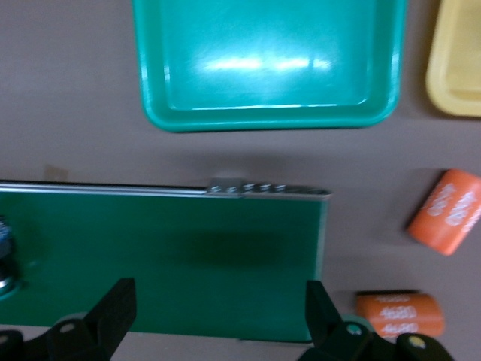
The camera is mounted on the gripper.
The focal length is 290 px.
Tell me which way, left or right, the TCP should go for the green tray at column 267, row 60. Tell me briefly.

Should be right.

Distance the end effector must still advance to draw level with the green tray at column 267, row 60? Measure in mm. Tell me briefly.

154 millimetres forward.

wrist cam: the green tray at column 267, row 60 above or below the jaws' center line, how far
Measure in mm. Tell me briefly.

Just 167 millimetres up.

